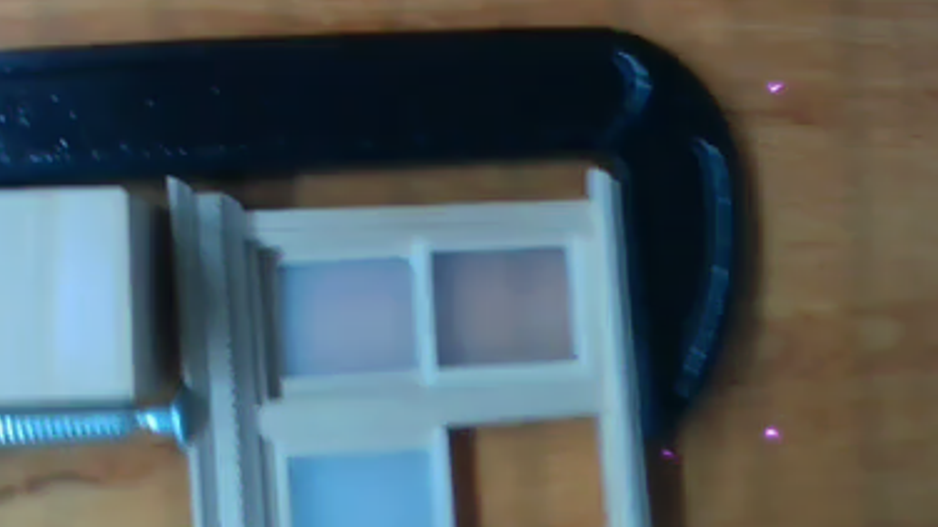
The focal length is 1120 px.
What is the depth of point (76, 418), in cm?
35.9
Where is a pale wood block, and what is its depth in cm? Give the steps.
Location: (41, 298)
Endpoints: (47, 191), (47, 413)
Apparent span = 413 - 191 = 222 px
Actual span ≈ 6.5 cm
Distance = focal length × actual span / apparent span = 1120 × 6.5 / 222 = 32.8 cm
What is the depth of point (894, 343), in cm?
40.0
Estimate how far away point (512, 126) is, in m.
0.383
